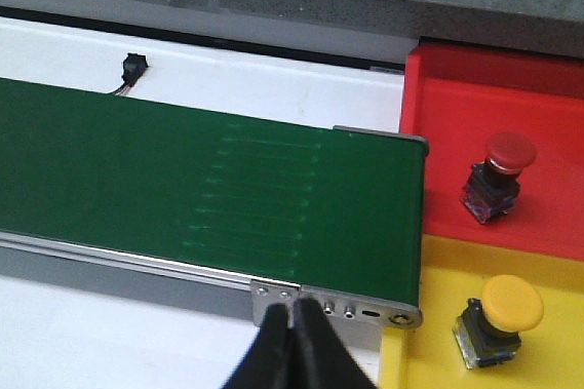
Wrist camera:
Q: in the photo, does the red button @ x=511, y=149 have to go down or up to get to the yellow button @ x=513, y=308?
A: down
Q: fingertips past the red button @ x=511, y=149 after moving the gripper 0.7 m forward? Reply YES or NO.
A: YES
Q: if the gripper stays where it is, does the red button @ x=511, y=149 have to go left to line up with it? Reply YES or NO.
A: YES
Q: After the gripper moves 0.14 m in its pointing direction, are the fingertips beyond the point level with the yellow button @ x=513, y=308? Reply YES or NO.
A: NO
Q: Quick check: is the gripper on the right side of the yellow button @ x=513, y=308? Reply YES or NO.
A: NO
